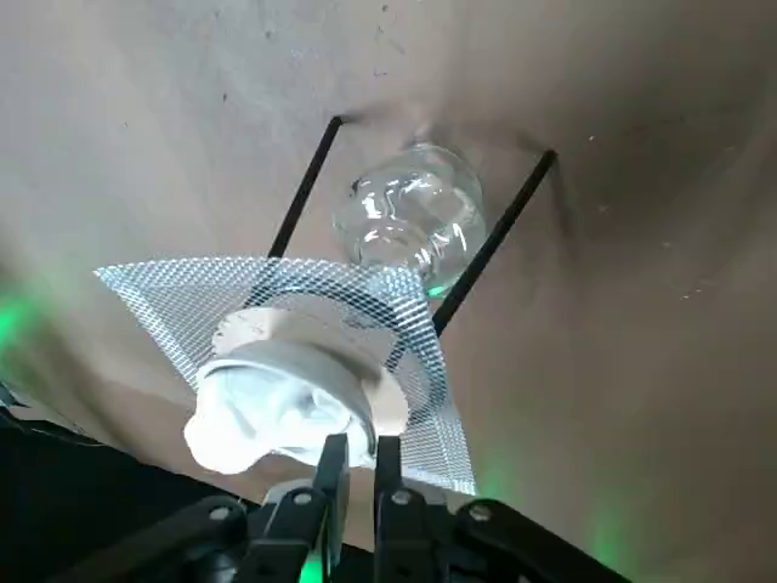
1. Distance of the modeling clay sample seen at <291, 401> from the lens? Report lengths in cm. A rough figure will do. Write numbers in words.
fifteen centimetres
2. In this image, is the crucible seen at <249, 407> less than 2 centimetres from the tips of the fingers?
no
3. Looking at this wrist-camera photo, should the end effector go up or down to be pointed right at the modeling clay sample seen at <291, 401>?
up
